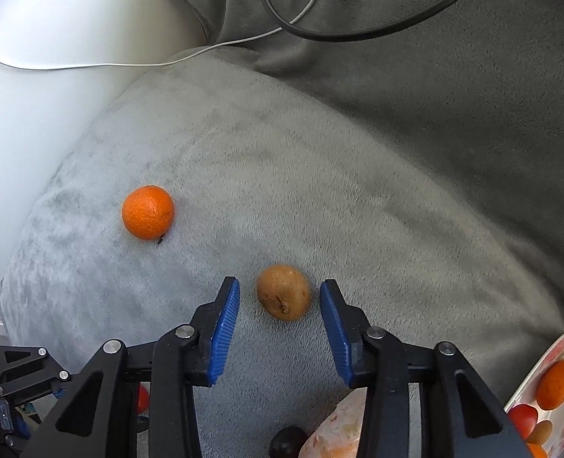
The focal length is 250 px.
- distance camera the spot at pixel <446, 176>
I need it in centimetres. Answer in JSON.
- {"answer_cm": 15}
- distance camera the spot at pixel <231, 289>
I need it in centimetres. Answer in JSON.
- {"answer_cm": 11}
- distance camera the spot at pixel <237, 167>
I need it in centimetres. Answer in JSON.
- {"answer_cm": 16}
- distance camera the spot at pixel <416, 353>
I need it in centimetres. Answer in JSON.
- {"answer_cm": 7}
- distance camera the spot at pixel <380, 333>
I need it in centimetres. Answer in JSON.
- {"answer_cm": 7}
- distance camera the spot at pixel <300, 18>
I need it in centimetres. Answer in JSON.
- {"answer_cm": 15}
